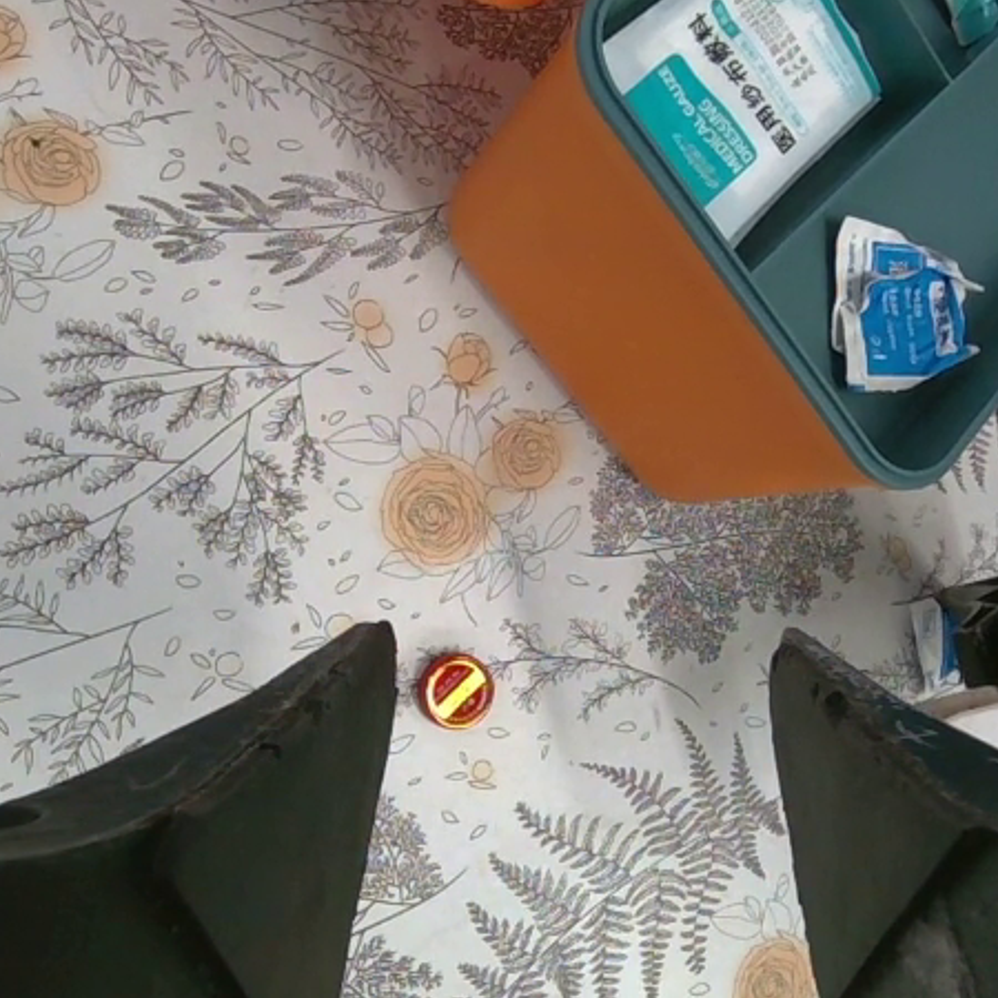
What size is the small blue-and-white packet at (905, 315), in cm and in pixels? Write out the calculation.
Real size ~ 4.5 cm
Opposite edges: (903, 388), (909, 242)
Size in the image = sqrt((909 - 903)**2 + (388 - 242)**2) = 146 px
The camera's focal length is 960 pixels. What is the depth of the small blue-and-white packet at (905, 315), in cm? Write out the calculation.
Distance = focal length * real size / size in the image = 960 * 4.5 / 146 = 29.6 cm
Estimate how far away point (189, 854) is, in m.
0.073
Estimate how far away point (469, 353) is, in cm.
34.5
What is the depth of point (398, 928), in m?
0.322
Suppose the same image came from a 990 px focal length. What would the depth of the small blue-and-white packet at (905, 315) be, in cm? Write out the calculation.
Distance = focal length * real size / size in the image = 990 * 4.5 / 146 = 30.5 cm
